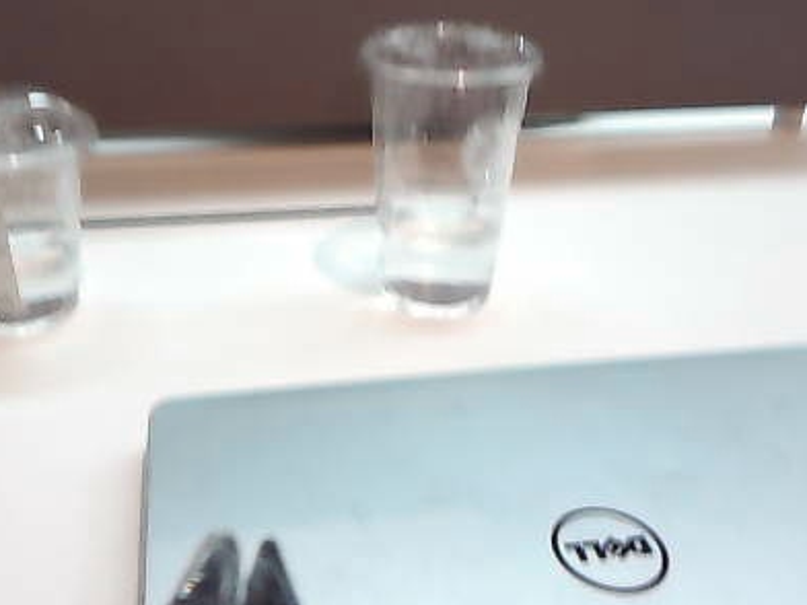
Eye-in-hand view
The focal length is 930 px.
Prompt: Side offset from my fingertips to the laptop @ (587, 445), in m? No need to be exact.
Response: right by 0.11

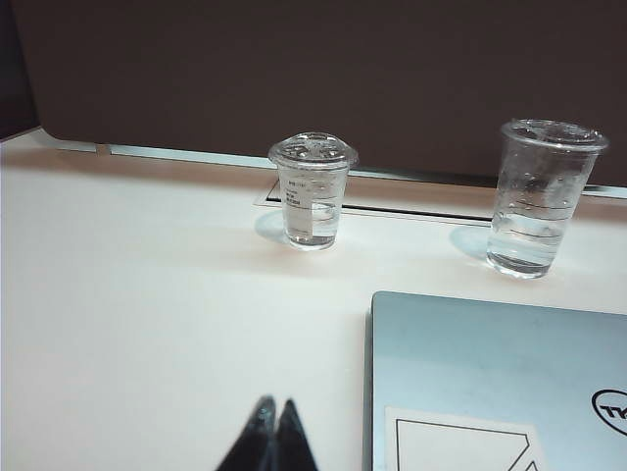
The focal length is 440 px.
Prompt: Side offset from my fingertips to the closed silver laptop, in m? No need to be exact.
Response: right by 0.13

